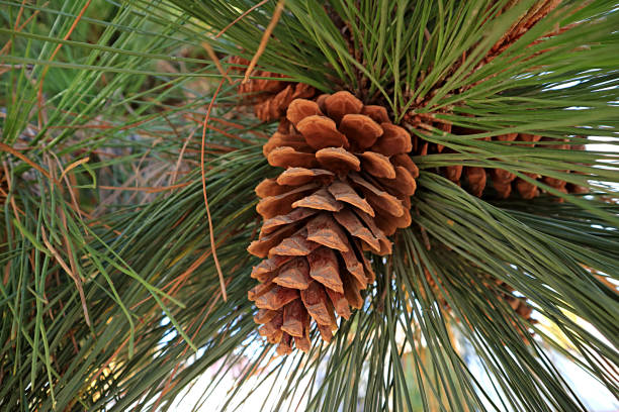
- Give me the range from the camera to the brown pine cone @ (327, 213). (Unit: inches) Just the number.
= 13.0
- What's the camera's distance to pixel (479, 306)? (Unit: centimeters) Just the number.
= 34.7
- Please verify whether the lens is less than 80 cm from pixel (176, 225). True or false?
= True
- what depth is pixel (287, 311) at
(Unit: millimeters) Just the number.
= 311
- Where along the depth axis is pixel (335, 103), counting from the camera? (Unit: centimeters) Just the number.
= 33.3
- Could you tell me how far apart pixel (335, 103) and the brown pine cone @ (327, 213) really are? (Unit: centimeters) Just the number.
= 6.0
